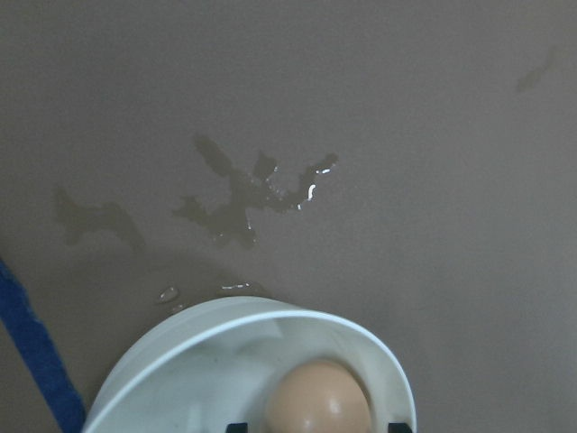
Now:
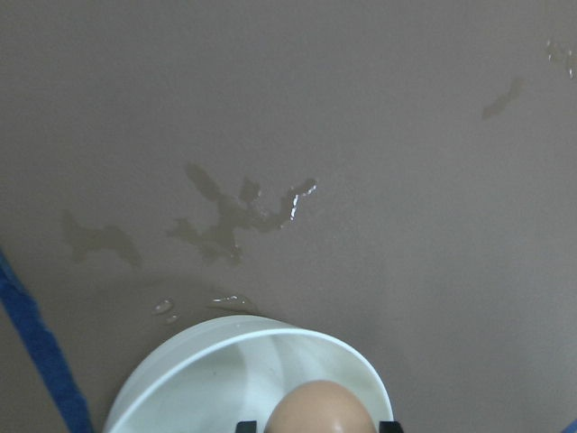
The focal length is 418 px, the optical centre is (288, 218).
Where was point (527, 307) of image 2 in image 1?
[552, 295]
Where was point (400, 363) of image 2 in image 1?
[421, 355]
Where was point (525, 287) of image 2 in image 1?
[551, 275]
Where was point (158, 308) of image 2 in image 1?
[162, 296]
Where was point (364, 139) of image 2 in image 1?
[391, 110]
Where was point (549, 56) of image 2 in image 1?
out of view
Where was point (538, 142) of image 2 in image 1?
[572, 118]
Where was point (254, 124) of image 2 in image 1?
[271, 89]
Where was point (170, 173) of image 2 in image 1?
[176, 144]
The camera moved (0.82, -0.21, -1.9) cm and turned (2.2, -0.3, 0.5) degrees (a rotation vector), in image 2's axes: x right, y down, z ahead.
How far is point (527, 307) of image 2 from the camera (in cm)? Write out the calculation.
Same point in image 1: (552, 295)
Lens distortion: small
Corrected for the turn = (552, 295) rotated by (-2.2, 0.3, -0.5) degrees = (558, 310)
Shift in x = 558 - 527 = 31 px
Pixels from centre = 558 - 288 = 270 px
Depth = (focal length · move right - pixels from centre · move ahead) / shift = (418 · 0.82 - 270 · (-1.9)) / 31 = (342.76 - (-513)) / 31 = 855.76 / 31 = 27.6 cm
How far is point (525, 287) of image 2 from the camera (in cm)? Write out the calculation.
Same point in image 1: (551, 275)
Lens distortion: small
Corrected for the turn = (551, 275) rotated by (-2.2, 0.3, -0.5) degrees = (556, 289)
Shift in x = 556 - 525 = 31 px
Pixels from centre = 556 - 288 = 268 px
Depth = (focal length · move right - pixels from centre · move ahead) / shift = (418 · 0.82 - 268 · (-1.9)) / 31 = (342.76 - (-509.2)) / 31 = 851.96 / 31 = 27.5 cm
